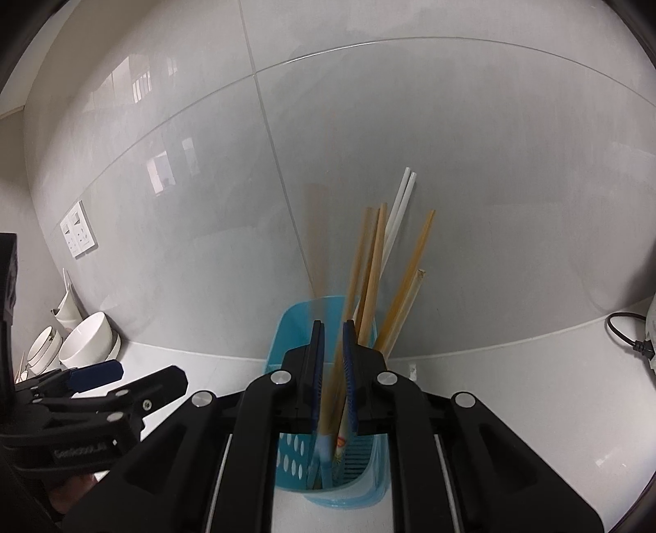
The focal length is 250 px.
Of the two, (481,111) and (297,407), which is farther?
(481,111)

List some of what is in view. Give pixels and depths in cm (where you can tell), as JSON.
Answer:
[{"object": "black power cord", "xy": [641, 346]}, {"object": "blue plastic utensil holder", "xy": [295, 328], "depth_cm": 21.8}, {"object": "blurred wooden chopstick", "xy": [330, 406], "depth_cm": 12.1}]

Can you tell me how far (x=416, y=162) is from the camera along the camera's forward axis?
0.180 m

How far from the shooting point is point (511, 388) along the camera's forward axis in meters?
0.211

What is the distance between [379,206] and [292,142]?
90 mm

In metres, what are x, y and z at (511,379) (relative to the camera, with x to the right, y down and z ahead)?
(0.207, 0.131, 0.221)

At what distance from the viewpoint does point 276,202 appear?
21.6 centimetres

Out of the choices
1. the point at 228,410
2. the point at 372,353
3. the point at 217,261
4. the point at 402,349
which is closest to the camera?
the point at 228,410

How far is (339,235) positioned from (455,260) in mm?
111

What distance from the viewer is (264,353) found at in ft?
1.096

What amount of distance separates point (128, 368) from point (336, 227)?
50.8cm

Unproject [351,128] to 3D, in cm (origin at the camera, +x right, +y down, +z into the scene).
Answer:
(1.3, -10.8, 17.4)

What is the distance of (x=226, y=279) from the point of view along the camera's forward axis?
0.894 ft

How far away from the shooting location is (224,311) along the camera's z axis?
0.303m

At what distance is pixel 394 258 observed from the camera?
227 millimetres

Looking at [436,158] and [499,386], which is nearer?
[436,158]

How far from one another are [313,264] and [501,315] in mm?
219

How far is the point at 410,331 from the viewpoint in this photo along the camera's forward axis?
0.271 metres
